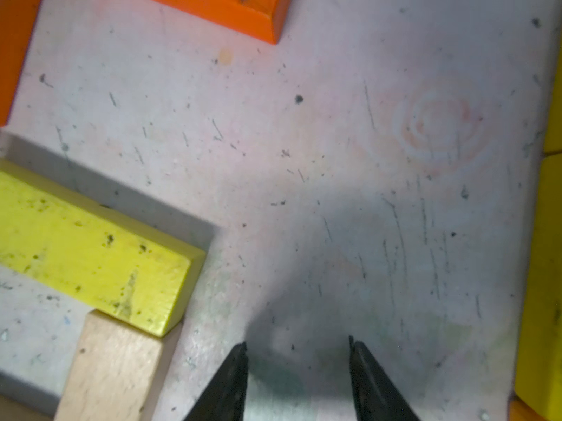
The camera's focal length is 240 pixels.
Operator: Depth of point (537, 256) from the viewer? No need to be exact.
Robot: 9 cm
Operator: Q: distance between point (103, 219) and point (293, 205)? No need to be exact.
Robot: 7 cm
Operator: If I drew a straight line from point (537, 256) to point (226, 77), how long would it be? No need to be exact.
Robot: 14 cm
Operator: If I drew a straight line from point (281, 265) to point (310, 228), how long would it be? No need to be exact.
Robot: 2 cm
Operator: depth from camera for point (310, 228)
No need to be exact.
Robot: 10 cm
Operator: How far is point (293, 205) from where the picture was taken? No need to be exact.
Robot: 10 cm
